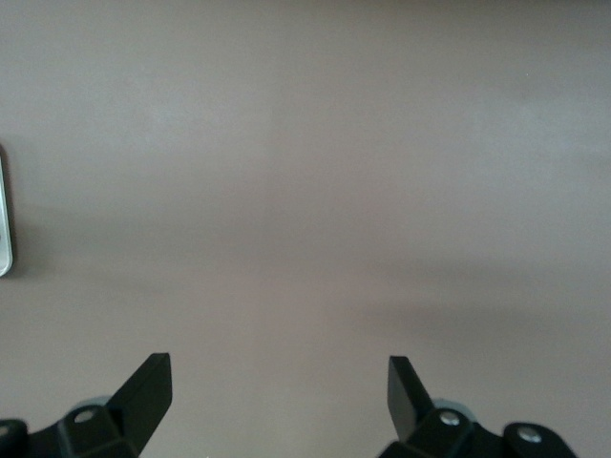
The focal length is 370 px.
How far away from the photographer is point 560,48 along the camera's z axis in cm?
51.0

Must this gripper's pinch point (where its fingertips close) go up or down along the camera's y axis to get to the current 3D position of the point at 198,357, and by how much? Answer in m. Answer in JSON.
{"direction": "down", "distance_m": 0.145}

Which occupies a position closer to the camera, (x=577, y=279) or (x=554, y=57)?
(x=554, y=57)

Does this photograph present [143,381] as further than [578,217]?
No

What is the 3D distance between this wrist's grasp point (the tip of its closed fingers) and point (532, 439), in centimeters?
9.8

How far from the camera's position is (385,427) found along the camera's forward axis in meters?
0.608

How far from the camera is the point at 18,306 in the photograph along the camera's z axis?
23.10 inches

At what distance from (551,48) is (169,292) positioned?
66.2 cm

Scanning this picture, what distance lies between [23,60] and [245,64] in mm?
321

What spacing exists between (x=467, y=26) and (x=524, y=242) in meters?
0.324

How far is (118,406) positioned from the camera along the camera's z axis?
0.372 feet

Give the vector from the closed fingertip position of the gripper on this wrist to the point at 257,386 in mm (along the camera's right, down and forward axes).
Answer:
(-72, 196, 437)

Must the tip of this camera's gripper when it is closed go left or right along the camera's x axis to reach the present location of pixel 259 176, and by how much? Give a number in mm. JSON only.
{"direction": "left", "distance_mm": 61}

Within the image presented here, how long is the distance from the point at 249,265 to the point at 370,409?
0.310 meters

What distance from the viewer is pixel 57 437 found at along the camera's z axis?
3.98 inches

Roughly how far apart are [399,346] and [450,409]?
0.504 metres

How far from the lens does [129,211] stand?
0.559 m

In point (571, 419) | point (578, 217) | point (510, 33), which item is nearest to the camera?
point (510, 33)

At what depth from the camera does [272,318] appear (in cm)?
58.2

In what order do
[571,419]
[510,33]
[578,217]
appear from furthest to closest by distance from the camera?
[571,419] → [578,217] → [510,33]

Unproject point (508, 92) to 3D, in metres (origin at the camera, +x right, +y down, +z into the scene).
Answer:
(0.285, -0.197, 0.520)

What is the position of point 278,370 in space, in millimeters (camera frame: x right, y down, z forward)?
(-48, 227, 596)

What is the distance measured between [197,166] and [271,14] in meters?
0.238

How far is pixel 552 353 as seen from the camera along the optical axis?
22.88 inches

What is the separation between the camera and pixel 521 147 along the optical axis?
53.2 centimetres

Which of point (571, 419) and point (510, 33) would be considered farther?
point (571, 419)

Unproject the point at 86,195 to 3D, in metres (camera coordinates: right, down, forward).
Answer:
(-0.336, -0.054, 0.556)
